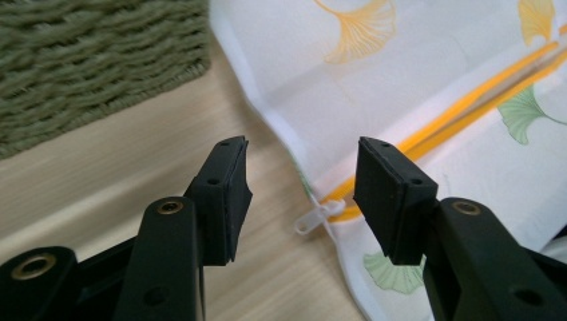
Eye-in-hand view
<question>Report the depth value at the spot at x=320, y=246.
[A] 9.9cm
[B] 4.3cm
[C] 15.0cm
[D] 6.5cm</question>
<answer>C</answer>
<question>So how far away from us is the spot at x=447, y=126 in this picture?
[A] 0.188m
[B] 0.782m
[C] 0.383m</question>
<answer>A</answer>
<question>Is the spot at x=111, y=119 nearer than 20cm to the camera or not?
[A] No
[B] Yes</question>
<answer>B</answer>
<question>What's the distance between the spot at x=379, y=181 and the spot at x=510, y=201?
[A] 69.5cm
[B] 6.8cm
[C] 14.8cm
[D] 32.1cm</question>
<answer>C</answer>
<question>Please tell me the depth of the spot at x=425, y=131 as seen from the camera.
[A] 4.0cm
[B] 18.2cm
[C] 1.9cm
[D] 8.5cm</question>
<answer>B</answer>
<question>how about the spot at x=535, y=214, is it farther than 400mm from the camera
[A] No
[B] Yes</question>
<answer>A</answer>
